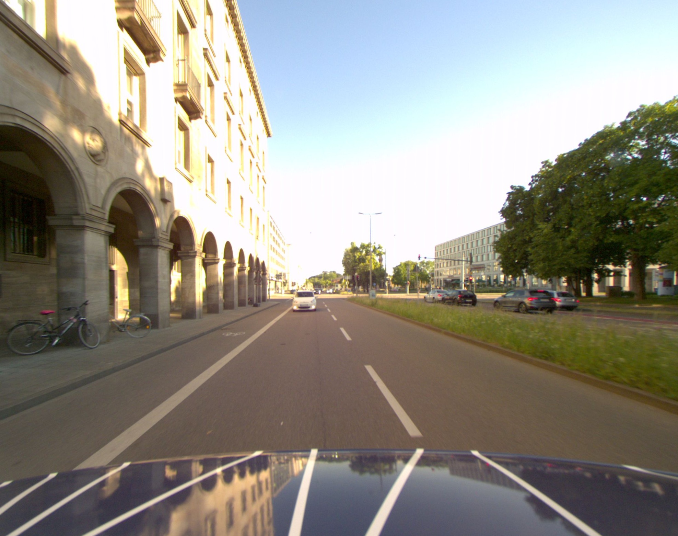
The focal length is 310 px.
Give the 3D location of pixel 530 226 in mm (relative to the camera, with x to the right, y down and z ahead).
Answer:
(18947, -3979, 33332)

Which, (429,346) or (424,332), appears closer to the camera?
(429,346)

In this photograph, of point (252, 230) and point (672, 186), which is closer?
point (672, 186)

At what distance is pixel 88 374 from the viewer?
547 centimetres

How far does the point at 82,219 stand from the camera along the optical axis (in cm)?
733

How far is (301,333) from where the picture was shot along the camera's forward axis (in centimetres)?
1146

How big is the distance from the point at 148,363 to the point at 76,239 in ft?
11.5

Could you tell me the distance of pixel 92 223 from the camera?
301 inches

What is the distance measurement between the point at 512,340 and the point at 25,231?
1428 centimetres

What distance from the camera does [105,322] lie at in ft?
26.0

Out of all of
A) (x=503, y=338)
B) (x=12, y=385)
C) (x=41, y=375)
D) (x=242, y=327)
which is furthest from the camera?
(x=242, y=327)

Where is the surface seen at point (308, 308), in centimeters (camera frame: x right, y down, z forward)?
(-218, 278, 2109)

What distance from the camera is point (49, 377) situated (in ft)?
17.0

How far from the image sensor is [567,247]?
31.2 m

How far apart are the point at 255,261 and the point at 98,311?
2166cm

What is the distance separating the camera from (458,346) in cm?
837

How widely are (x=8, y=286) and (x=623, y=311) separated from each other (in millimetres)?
32813

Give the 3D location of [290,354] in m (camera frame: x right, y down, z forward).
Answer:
(-1.28, 2.24, 7.78)

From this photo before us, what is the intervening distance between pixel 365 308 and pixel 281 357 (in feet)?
53.3

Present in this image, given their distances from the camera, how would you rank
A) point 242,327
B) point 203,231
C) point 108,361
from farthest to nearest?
point 203,231 > point 242,327 > point 108,361

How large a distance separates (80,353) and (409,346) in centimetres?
841

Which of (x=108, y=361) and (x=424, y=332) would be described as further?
(x=424, y=332)

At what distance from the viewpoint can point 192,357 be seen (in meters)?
7.53
